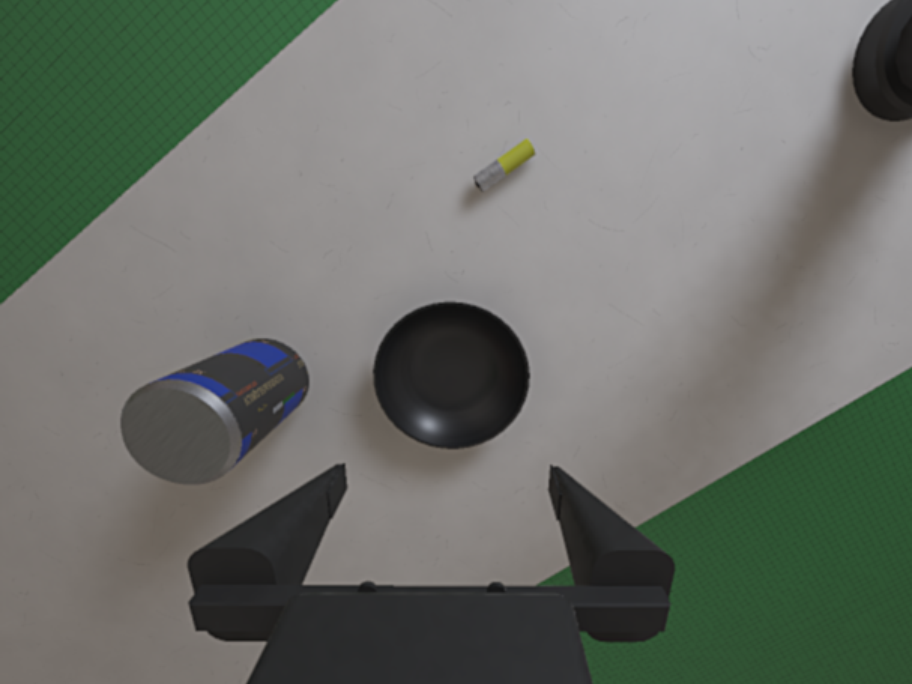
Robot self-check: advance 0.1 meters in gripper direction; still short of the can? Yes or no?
no
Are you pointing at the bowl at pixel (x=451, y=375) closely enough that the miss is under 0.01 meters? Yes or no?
no
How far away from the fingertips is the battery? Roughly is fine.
~0.23 meters
